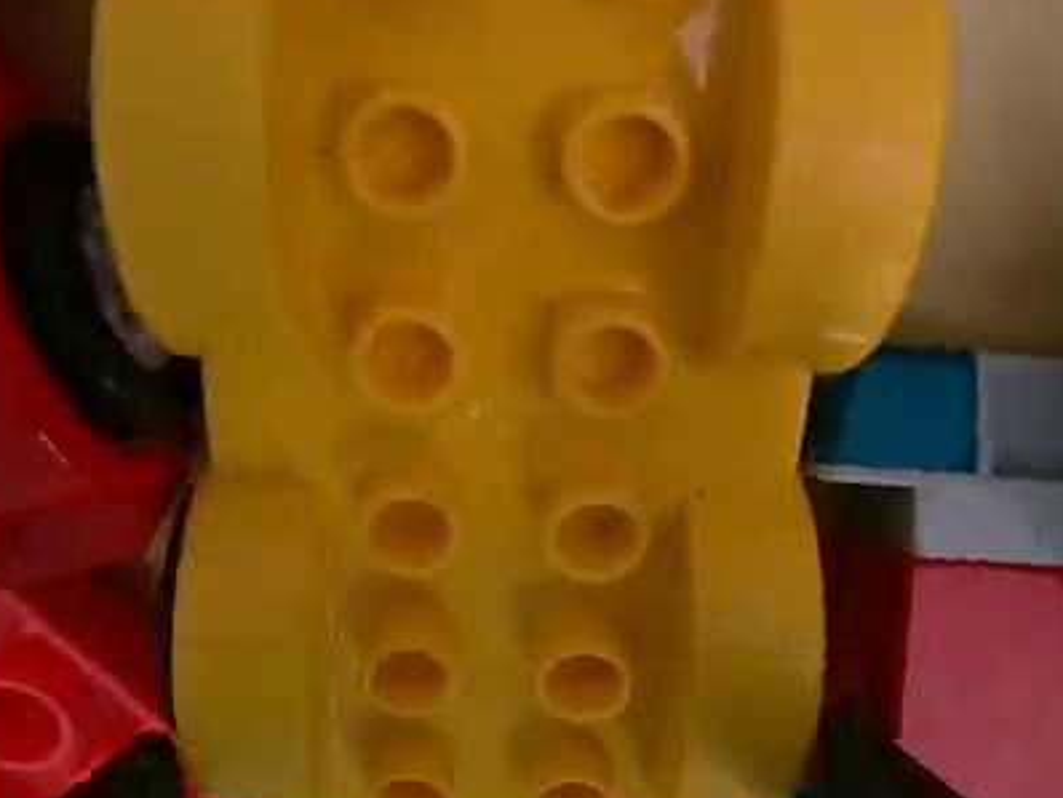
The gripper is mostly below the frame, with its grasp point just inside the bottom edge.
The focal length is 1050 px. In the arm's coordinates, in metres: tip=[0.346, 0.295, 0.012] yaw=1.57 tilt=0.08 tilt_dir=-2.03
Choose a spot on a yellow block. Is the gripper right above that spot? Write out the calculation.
Yellow block: at (519, 105)
Going straight down, the gripper lands at: (507, 737)
Error right in the image: about 0.001 m
Error up in the image: about 0.059 m
Image right, in the arm's axes = (cos(yaw), sin(yaw)) = (cos(1.57), sin(1.57)) = (0.001, 1.000)
Image up, in the arm's axes = (-sin(yaw), cos(yaw)) = (-1.000, 0.001)
Move = error right * image right + error up * image up = 0.001 * (0.001, 1.000) + 0.059 * (-1.000, 0.001) = (-0.059, 0.001) m
Goal = tip + move = (0.346, 0.295) + (-0.059, 0.001) = (0.287, 0.296) m
Length of the move = sqrt((-0.059)^2 + 0.001^2) = 0.059 m
Lined up (within 0.02 m)? 0.059 >= 0.02, so no
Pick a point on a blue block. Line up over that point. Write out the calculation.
Blue block: at (898, 412)
Going straight down, the gripper lands at: (507, 737)
Error right in the image: about 0.034 m
Error up in the image: about 0.032 m
Image right, in the arm's axes = (cos(yaw), sin(yaw)) = (cos(1.57), sin(1.57)) = (0.001, 1.000)
Image up, in the arm's axes = (-sin(yaw), cos(yaw)) = (-1.000, 0.001)
Move = error right * image right + error up * image up = 0.034 * (0.001, 1.000) + 0.032 * (-1.000, 0.001) = (-0.032, 0.034) m
Goal = tip + move = (0.346, 0.295) + (-0.032, 0.034) = (0.314, 0.329) m
Length of the move = sqrt((-0.032)^2 + 0.034^2) = 0.047 m
Lined up to begin with (within 0.02 m)? 0.047 >= 0.02, so no
